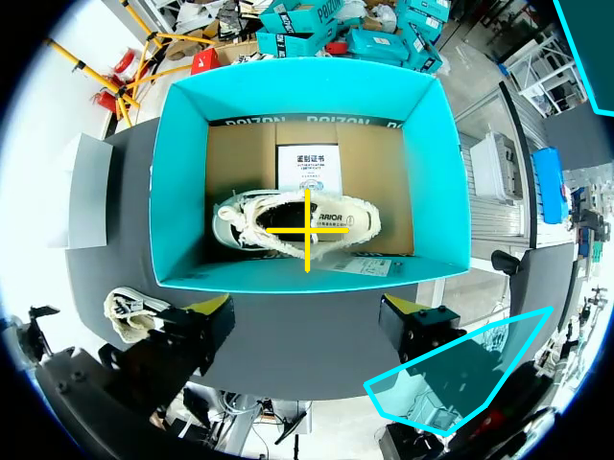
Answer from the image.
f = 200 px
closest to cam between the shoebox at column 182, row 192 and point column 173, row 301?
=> shoebox at column 182, row 192
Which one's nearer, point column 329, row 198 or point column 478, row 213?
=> point column 329, row 198
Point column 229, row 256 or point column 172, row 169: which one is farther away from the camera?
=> point column 229, row 256
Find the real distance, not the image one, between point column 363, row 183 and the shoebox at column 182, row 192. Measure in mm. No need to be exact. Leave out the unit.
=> 303
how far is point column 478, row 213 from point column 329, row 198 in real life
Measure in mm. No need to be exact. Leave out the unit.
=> 1409
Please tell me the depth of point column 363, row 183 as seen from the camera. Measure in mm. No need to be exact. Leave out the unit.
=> 346
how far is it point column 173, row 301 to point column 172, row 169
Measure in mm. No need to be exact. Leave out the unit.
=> 286
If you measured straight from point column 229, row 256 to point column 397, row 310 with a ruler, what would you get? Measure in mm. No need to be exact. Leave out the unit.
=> 311
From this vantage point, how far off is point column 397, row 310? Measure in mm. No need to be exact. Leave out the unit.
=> 85
